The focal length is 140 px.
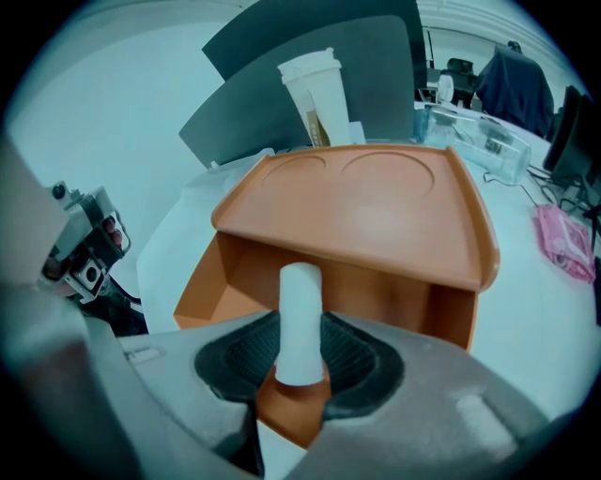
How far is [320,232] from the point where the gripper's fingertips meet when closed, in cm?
6.3

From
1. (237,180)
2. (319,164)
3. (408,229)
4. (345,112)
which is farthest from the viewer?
(237,180)

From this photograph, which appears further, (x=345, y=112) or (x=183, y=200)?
(x=183, y=200)

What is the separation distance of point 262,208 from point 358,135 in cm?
28.7

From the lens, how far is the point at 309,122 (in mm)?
176

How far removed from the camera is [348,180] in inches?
4.74

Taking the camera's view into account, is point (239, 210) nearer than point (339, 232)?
No

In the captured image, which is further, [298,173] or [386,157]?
[298,173]

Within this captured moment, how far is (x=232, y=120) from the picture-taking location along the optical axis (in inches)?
12.86

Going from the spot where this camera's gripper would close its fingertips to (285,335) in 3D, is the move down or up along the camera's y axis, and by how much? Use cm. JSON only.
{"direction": "down", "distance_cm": 1.9}

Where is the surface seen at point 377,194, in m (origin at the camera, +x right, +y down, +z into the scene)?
(0.061, -0.037, 0.101)

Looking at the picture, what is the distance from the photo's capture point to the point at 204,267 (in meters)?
0.161

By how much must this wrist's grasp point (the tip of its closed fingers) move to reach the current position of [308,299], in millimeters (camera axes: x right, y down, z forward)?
(12, -8, -3)

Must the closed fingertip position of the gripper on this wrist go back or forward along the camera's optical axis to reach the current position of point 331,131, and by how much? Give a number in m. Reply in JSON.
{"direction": "forward", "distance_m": 0.078}

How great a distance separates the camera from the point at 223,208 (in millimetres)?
161

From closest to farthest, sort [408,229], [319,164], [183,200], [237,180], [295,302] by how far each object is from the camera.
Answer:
[408,229]
[295,302]
[319,164]
[237,180]
[183,200]

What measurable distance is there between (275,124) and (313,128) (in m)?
0.215

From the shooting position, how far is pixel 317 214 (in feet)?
0.367

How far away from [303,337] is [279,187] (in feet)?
0.485

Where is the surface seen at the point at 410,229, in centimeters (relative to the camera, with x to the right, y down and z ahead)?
(7.0, -0.8, 7.8)

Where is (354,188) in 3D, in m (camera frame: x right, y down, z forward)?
(0.045, -0.045, 0.113)

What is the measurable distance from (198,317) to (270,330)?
146mm

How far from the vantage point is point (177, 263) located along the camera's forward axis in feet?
0.937

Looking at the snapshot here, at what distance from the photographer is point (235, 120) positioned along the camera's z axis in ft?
1.068

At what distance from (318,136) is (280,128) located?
21.7 centimetres

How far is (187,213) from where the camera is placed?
42.7 centimetres

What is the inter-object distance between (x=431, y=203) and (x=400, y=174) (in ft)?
0.133
